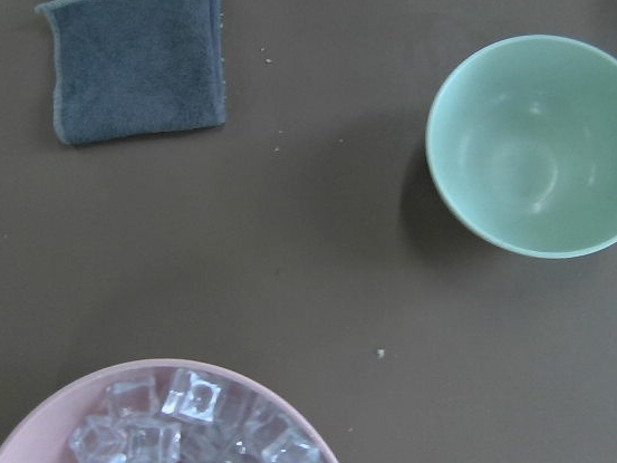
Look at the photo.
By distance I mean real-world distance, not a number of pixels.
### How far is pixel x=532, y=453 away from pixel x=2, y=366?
360 millimeters

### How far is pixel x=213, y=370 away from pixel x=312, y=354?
103 millimeters

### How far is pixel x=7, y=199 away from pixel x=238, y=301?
191 millimeters

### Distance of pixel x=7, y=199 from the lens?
384 millimeters

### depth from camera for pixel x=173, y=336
357 millimeters

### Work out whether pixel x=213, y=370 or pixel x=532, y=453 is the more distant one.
pixel x=532, y=453

